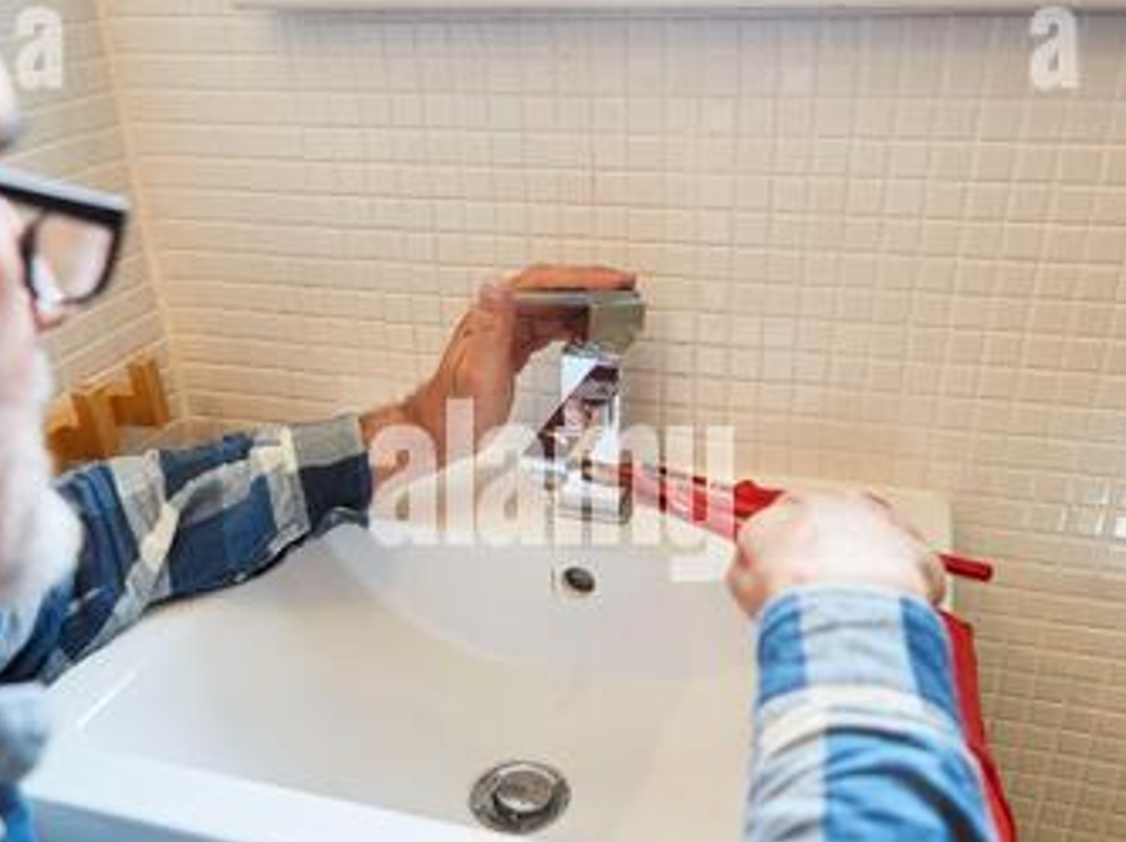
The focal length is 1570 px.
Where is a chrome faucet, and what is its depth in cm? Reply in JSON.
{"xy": [586, 404], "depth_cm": 101.8}
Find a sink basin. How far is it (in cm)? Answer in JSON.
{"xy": [377, 762], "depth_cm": 104.1}
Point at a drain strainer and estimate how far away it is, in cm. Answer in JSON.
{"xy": [519, 796], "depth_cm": 103.1}
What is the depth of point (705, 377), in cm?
106.7
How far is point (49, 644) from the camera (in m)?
0.932
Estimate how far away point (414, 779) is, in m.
1.037
